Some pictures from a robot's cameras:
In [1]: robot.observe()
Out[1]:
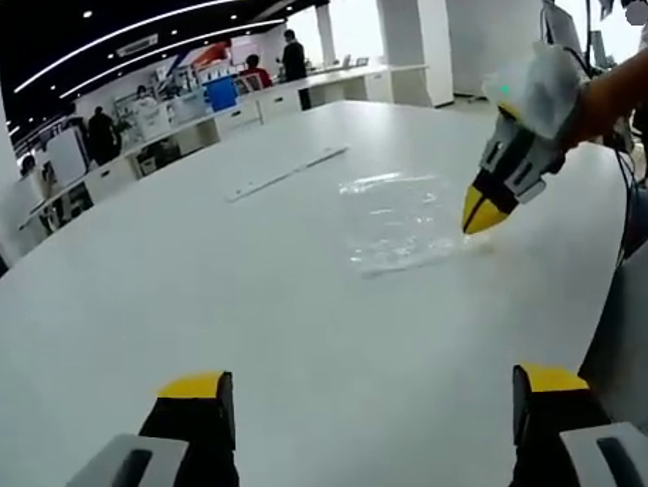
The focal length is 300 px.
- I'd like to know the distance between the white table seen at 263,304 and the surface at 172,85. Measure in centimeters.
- 630.3cm
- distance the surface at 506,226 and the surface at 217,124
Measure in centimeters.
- 237.7cm
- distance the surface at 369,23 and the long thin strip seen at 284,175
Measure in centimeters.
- 571.4cm
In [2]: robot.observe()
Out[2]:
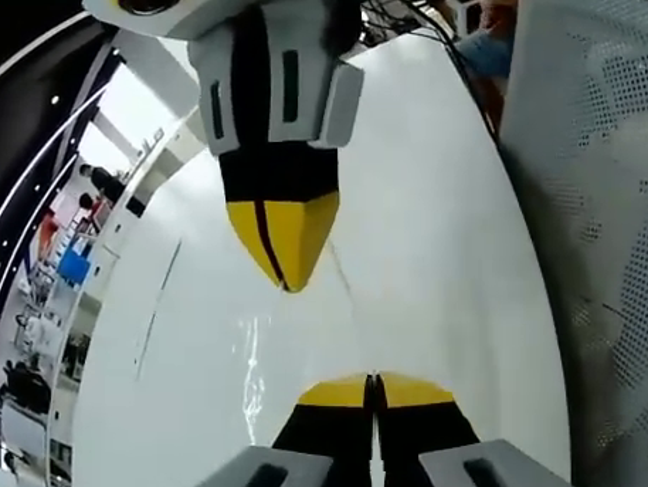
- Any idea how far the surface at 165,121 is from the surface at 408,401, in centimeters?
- 580.1cm
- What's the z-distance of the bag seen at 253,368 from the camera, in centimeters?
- 27.3cm
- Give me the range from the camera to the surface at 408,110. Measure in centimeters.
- 35.9cm
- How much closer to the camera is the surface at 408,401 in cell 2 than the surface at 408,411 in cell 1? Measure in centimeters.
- 10.3cm
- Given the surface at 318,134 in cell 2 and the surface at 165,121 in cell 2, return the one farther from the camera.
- the surface at 165,121 in cell 2
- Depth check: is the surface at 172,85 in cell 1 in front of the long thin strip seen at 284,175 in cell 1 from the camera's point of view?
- no
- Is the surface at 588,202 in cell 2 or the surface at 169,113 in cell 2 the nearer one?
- the surface at 588,202 in cell 2
